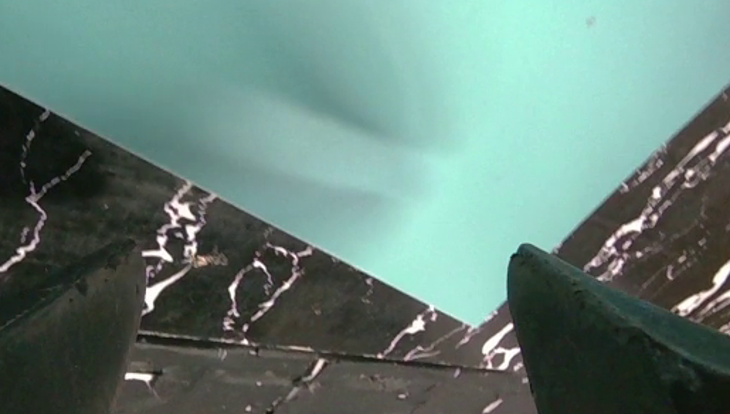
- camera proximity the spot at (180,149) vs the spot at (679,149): spot at (180,149)
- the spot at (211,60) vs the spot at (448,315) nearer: spot at (211,60)
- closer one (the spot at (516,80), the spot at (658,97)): spot at (516,80)
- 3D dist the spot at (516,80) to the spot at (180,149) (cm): 10.1
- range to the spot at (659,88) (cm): 21.6
